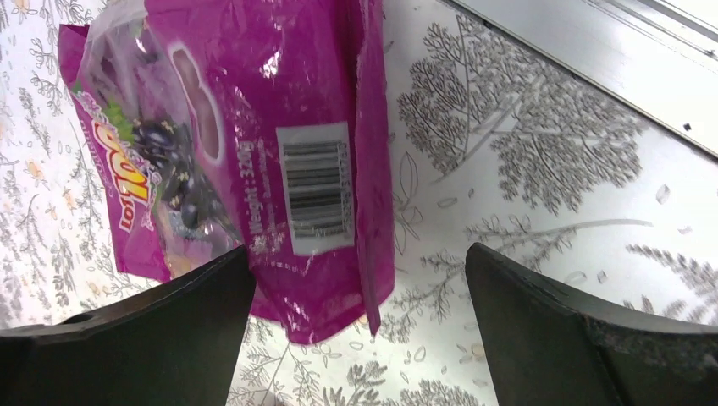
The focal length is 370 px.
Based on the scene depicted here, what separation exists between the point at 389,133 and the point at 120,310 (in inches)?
4.63

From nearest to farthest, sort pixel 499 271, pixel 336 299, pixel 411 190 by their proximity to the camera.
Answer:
pixel 499 271 → pixel 336 299 → pixel 411 190

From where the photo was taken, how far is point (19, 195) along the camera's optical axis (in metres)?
0.34

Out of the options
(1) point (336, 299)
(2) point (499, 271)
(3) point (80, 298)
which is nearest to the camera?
(2) point (499, 271)

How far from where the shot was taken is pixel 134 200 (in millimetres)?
183

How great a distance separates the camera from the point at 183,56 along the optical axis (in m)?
0.12

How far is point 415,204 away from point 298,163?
67mm

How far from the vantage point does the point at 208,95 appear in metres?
0.12

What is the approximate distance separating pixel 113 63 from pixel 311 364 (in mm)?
195

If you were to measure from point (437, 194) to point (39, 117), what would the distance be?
0.32 m

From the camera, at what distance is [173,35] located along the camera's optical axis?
116 mm

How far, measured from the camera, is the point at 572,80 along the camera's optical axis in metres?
0.13

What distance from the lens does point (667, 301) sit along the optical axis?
0.14 metres

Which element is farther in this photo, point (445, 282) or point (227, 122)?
point (445, 282)

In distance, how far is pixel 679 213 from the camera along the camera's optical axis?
12.5 centimetres

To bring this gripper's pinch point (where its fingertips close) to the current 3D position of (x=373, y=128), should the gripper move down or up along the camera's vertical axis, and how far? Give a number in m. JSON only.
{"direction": "up", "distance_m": 0.047}

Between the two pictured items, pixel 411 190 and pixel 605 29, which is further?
pixel 411 190

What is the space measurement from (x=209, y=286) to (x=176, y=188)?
69mm

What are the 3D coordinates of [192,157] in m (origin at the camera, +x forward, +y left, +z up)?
(0.139, 0.065, 0.019)

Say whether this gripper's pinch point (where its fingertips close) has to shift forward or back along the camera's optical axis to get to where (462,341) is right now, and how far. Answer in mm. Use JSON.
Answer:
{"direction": "forward", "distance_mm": 30}

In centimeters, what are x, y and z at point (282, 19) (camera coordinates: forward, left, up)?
(10.3, 2.3, 5.3)

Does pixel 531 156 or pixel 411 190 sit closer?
pixel 531 156

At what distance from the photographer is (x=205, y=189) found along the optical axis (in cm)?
14.1

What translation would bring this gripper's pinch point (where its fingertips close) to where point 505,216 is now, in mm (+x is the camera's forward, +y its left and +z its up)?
(1, -60, 15)

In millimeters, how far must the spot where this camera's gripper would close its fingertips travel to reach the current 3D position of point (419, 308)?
56

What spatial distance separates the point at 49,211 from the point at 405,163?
34.5 centimetres

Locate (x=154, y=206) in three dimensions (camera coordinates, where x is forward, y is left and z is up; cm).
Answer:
(17.1, 9.8, 0.0)
